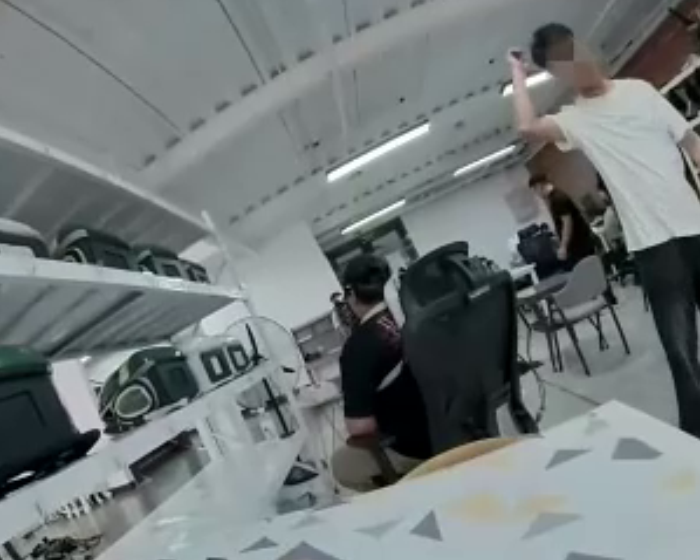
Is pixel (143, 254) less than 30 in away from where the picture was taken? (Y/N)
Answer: N
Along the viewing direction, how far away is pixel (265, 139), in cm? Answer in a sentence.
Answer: The range from the camera to pixel (265, 139) is 342.0 cm.
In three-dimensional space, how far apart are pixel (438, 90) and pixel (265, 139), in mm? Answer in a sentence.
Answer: Going straight from pixel (438, 90) to pixel (265, 139) covers 2126 mm.
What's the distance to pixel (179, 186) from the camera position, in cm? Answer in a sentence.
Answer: Looking through the camera, pixel (179, 186) is about 323.0 cm away.
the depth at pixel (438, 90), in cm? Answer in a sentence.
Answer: The range from the camera to pixel (438, 90) is 422.1 cm.
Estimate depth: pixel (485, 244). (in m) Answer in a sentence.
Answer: In this image, the depth of pixel (485, 244) is roughly 6.094 m.
